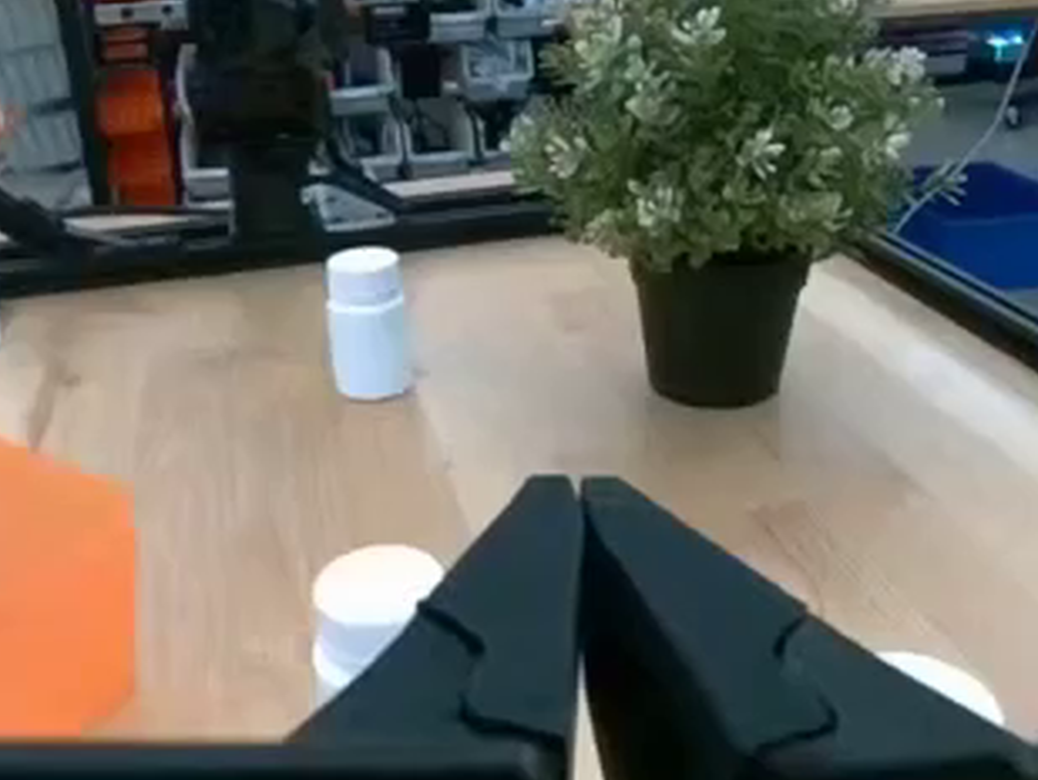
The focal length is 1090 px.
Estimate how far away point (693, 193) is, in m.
0.428
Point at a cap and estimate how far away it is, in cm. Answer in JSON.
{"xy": [377, 579], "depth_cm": 29.3}
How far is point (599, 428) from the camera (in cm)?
51.0
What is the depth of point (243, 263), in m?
0.744
